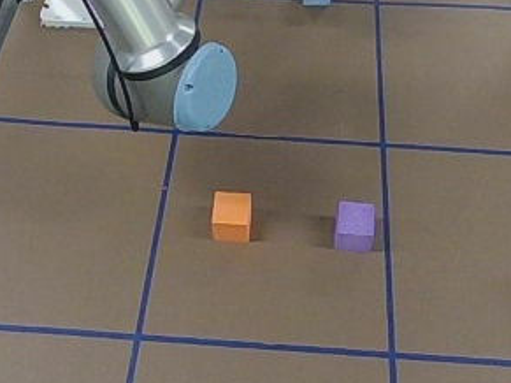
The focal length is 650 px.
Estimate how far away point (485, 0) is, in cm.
145.7
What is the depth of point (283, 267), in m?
1.087
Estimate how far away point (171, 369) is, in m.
0.990
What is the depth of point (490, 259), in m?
1.098
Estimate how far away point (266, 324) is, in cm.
103.0
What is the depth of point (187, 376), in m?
0.982
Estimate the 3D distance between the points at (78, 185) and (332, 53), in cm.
58.3
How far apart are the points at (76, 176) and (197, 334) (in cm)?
38.0
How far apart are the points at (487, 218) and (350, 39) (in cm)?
48.4
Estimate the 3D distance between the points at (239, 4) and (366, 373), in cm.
84.0
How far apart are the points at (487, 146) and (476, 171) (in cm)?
6.4
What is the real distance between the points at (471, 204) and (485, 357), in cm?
27.6
